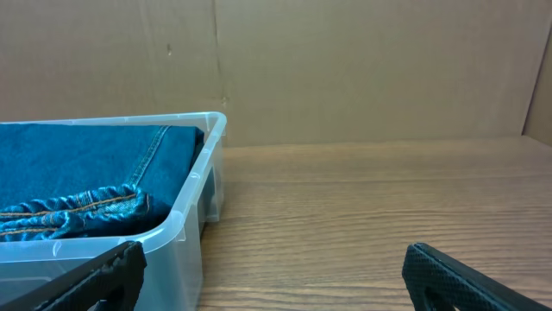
How far must the end effector move forward until its tips are level with the jeans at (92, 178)? [inches] Format: JSON
Answer:
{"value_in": 7.1}
How far the fingers are from the container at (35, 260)? [inches] Format: JSON
Answer:
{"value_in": 6.9}
Give the lateral move that would center the gripper on the jeans. [inches] Format: JSON Use signs: + is right.
Answer:
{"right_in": -7.5}
